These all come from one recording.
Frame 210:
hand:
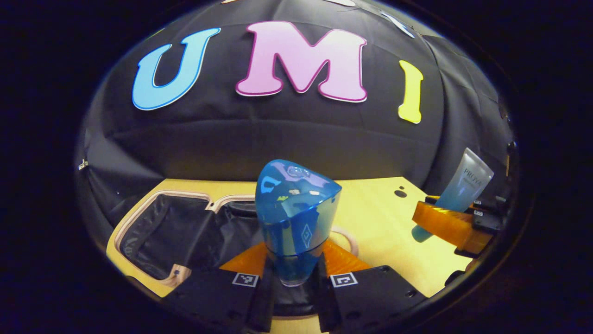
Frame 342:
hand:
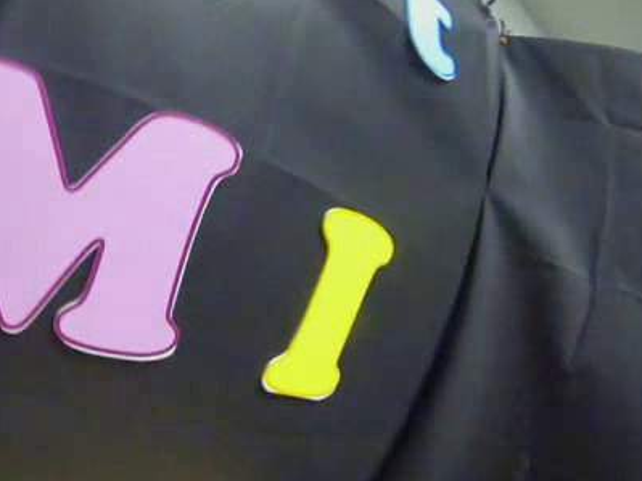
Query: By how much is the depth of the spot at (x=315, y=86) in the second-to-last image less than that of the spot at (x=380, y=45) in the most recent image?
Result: 43.3 centimeters
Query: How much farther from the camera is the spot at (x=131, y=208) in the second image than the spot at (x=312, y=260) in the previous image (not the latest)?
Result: 41.8 centimeters
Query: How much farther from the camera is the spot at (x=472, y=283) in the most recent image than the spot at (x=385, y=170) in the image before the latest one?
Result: 40.3 centimeters
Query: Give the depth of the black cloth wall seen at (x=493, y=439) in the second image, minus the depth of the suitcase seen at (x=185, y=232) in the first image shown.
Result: 65.2 centimeters
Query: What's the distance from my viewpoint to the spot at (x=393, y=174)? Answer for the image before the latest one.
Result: 58.6 centimeters
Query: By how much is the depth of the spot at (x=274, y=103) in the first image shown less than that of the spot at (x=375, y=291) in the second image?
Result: 44.1 centimeters
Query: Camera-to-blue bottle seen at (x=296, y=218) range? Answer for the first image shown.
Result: 6.2 centimeters
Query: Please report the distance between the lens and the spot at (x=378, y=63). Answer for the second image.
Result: 76.1 centimeters
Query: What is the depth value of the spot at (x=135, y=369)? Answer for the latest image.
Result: 54.6 centimeters
